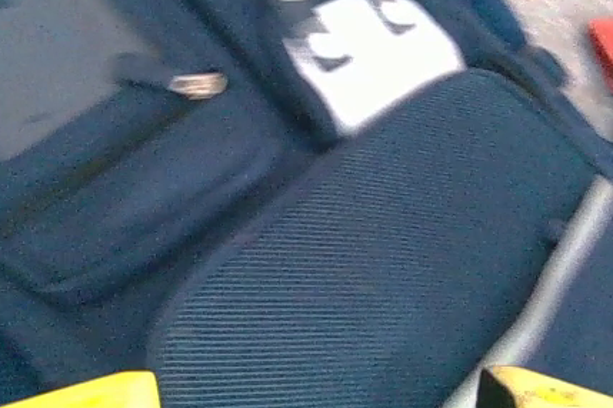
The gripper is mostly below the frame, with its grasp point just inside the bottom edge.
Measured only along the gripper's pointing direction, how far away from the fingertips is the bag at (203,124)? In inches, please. 5.9
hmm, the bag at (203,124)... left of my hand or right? left
